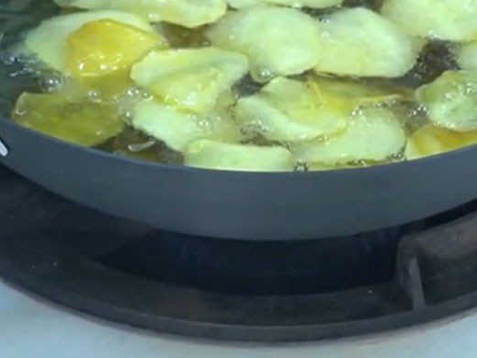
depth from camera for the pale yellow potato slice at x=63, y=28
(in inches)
approx. 43.5 in

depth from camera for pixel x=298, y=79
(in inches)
approx. 42.0 in

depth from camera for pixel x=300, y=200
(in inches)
approx. 32.5 in

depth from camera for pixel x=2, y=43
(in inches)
approx. 43.8 in

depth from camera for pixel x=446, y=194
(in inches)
approx. 33.4 in

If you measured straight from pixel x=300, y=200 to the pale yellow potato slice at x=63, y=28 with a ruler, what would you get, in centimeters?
approx. 31.1 cm

